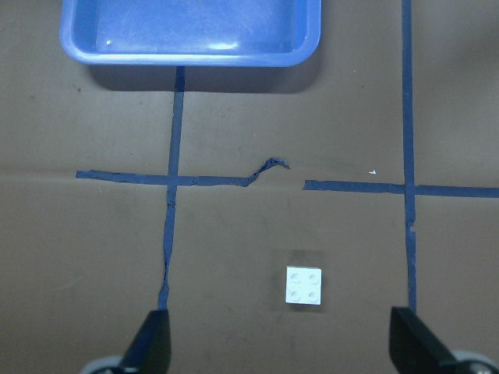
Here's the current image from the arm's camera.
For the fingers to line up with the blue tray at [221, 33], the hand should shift 45 millimetres left.
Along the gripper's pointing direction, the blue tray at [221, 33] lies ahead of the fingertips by 256 millimetres.
